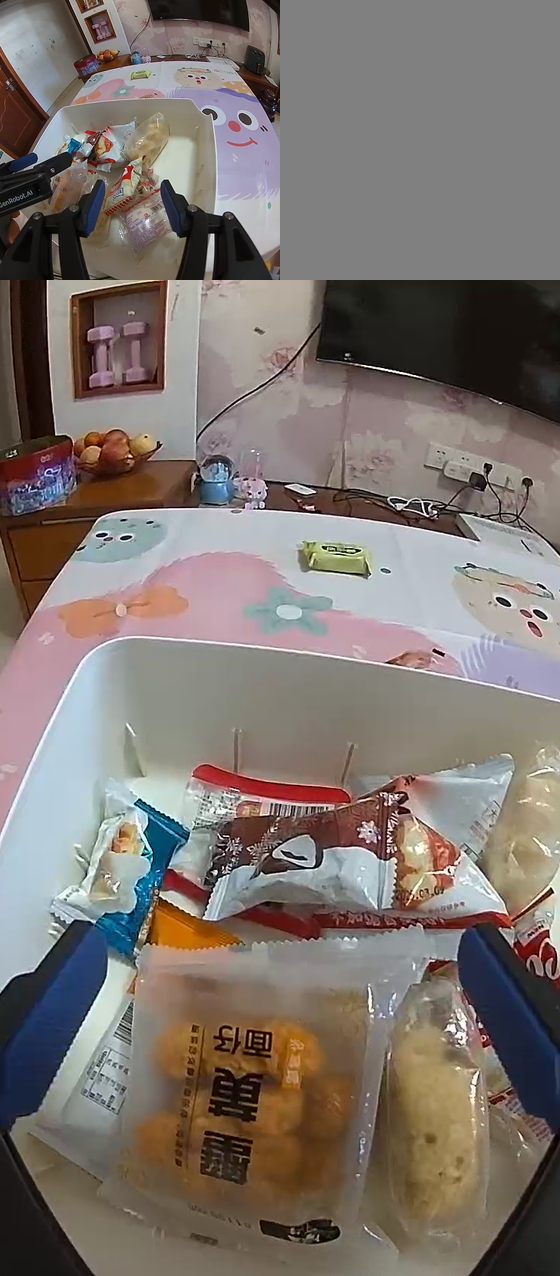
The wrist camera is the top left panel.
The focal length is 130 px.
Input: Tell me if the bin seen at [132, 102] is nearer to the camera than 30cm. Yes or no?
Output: Yes
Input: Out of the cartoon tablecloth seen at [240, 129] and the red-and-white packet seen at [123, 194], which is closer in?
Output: The red-and-white packet
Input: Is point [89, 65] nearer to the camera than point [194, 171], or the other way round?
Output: Point [194, 171]
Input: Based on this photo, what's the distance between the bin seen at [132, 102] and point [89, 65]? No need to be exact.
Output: 117cm
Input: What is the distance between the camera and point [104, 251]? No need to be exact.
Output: 15cm
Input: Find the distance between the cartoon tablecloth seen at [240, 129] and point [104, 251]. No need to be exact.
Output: 36cm
